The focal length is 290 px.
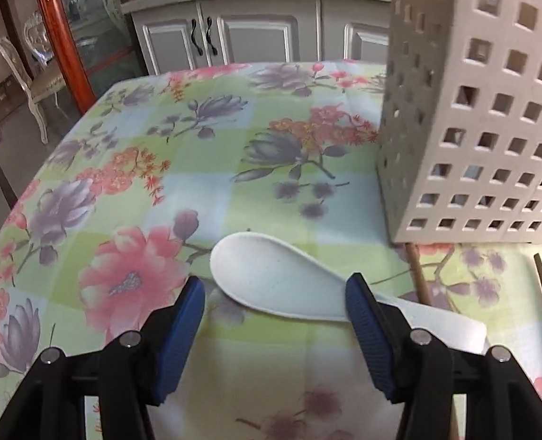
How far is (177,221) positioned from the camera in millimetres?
182

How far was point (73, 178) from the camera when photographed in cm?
22.8

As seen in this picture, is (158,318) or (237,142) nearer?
(158,318)

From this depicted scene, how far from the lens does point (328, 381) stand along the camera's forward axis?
0.115 metres

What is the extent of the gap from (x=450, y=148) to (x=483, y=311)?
9.4 centimetres

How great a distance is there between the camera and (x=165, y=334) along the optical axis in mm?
83

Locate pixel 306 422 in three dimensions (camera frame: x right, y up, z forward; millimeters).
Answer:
(15, -88, 104)

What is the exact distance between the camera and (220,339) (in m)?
0.132

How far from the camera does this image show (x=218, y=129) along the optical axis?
245 mm

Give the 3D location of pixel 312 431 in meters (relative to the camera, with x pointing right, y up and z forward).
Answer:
(0.017, -0.091, 0.101)

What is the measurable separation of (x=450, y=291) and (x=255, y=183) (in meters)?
0.141

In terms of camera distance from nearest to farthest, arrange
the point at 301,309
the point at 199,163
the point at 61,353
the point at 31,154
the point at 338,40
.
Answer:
the point at 61,353 < the point at 301,309 < the point at 199,163 < the point at 338,40 < the point at 31,154

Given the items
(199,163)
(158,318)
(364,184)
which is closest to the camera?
(158,318)

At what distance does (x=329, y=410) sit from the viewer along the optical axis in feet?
0.349

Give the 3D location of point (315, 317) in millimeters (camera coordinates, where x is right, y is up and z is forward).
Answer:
(21, -46, 131)

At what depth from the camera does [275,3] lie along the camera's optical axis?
0.573m

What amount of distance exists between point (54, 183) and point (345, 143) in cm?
27.2

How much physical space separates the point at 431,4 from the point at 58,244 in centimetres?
26.1

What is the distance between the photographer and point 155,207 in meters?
0.192

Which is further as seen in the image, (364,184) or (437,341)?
(364,184)

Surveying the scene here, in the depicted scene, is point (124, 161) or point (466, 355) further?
point (124, 161)

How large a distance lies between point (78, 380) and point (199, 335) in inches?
2.96

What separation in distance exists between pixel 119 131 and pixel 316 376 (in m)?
0.284
